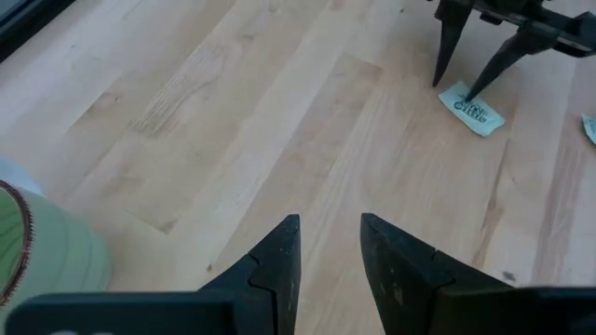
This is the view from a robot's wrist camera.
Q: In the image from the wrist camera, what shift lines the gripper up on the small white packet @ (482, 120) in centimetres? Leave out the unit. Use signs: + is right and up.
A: +17.2, +0.0
